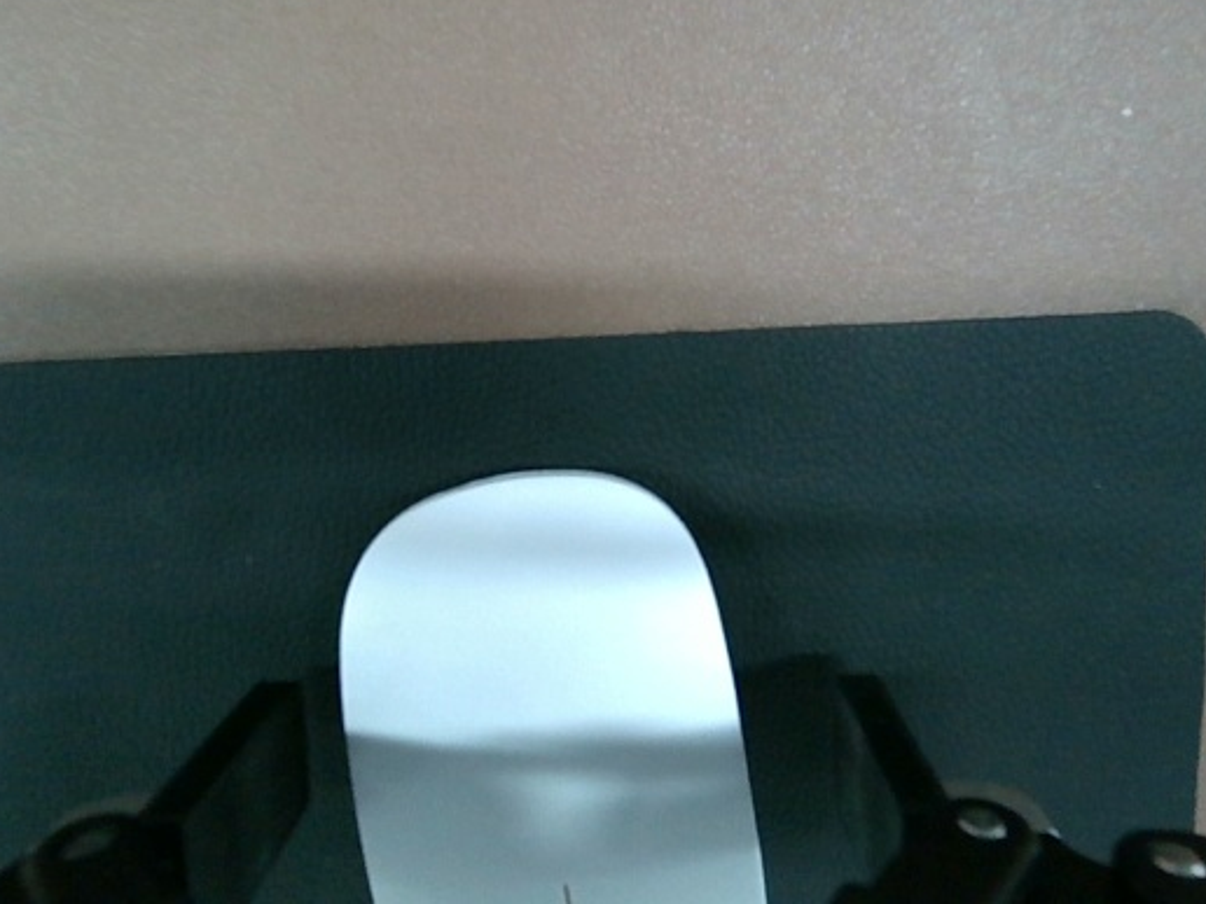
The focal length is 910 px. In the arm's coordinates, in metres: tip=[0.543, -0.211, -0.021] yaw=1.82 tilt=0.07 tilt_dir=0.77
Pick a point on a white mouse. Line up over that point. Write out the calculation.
White mouse: at (538, 671)
Going straight down, the gripper lands at: (574, 695)
Offset right in the image ≈ -0.005 m
Offset up in the image ≈ 0.016 m
Image right, in the arm's axes = (cos(yaw), sin(yaw)) = (cos(1.82), sin(1.82)) = (-0.247, 0.969)
Image up, in the arm's axes = (-sin(yaw), cos(yaw)) = (-0.969, -0.247)
Move = offset right × image right + offset up × image up = -0.005 × (-0.247, 0.969) + 0.016 × (-0.969, -0.247) = (-0.014, -0.009) m
Goal = tip + move = (0.543, -0.211) + (-0.014, -0.009) = (0.529, -0.220) m
Length of the move = √((-0.014)² + (-0.009)²) = 0.017 m
Lined up before the move (within 0.02 m)? 0.017 < 0.02, so yes
